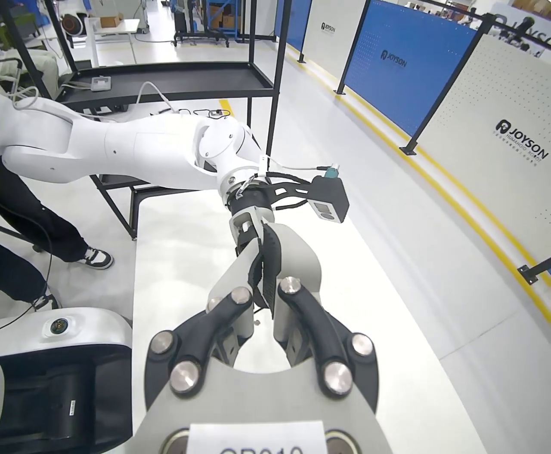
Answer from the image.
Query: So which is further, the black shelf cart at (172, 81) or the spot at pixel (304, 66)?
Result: The spot at pixel (304, 66)
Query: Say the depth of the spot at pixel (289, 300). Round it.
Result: 8cm
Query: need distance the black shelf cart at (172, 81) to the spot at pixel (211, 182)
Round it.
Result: 75cm
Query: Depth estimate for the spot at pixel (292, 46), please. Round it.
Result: 335cm
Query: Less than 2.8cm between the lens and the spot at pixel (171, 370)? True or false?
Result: False
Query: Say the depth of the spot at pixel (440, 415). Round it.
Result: 35cm
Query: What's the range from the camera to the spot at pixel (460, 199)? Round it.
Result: 162cm
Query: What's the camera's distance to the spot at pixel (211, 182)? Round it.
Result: 32cm
